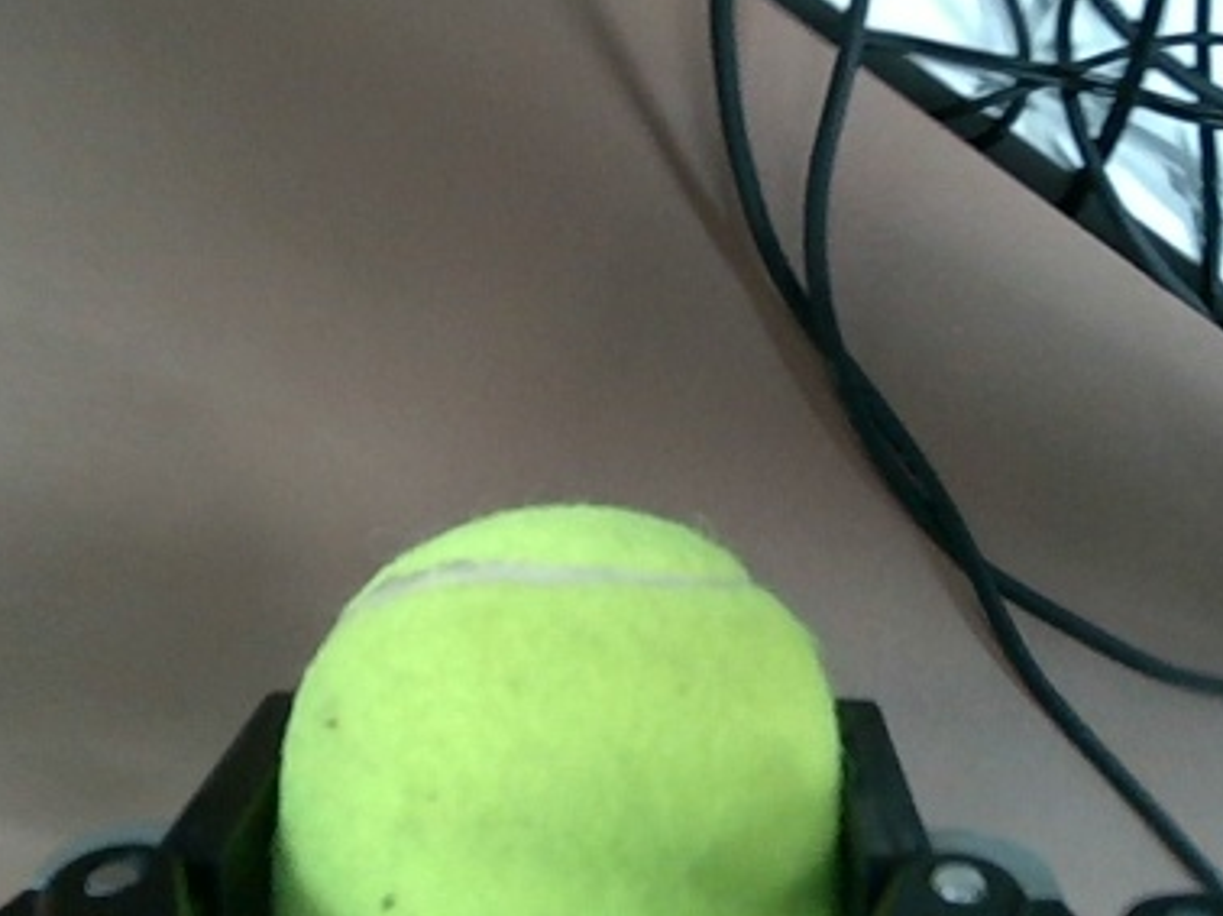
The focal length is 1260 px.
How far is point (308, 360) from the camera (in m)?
0.207
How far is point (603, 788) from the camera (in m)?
0.126
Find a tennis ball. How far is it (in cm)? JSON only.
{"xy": [564, 752], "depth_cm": 12.7}
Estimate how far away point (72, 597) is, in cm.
18.8
